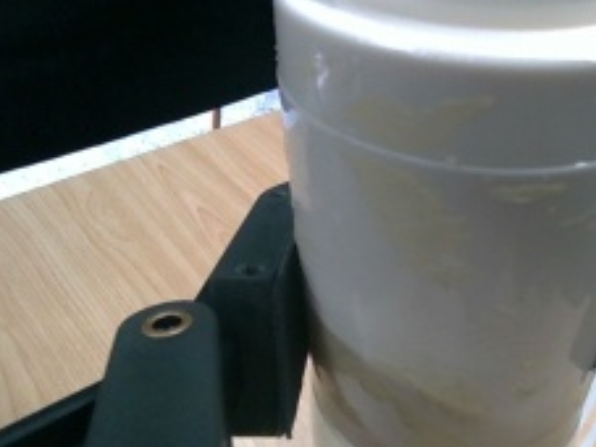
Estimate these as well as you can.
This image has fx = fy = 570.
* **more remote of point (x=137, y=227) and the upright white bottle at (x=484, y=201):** point (x=137, y=227)
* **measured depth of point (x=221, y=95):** 1493 millimeters
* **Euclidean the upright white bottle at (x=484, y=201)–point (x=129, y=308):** 384 millimeters
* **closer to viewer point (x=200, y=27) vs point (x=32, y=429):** point (x=32, y=429)
